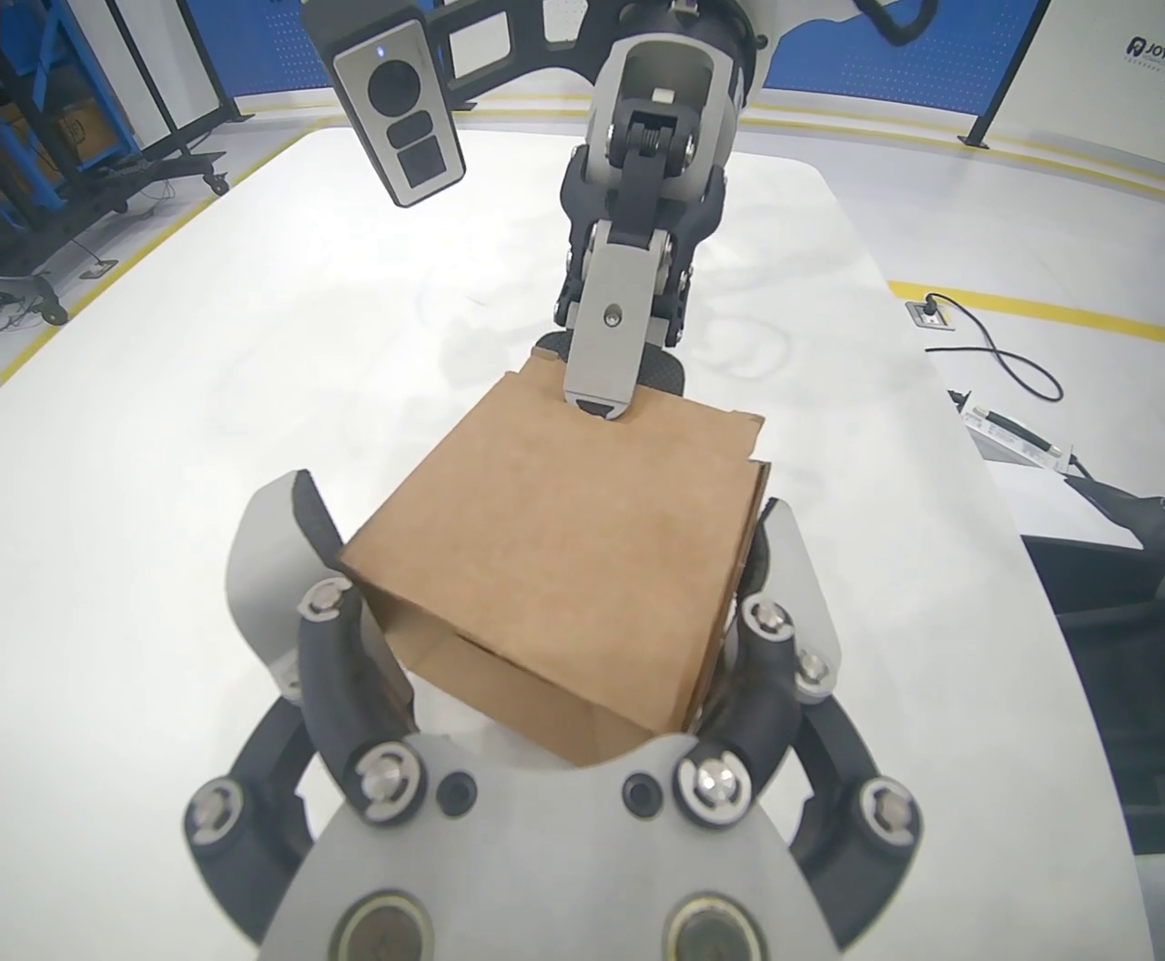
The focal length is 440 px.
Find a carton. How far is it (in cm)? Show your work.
Position in the image: (563, 539)
Edges: (384, 503), (728, 609)
Size in the image = sqrt((728 - 384)**2 + (609 - 503)**2) = 360 px
Real size ~ 8.4 cm
Distance from the camera = focal length * real size / size in the image = 440 * 8.4 / 360 = 10.3 cm
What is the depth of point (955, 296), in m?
1.314
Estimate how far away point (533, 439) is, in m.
0.121
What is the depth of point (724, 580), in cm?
9.8
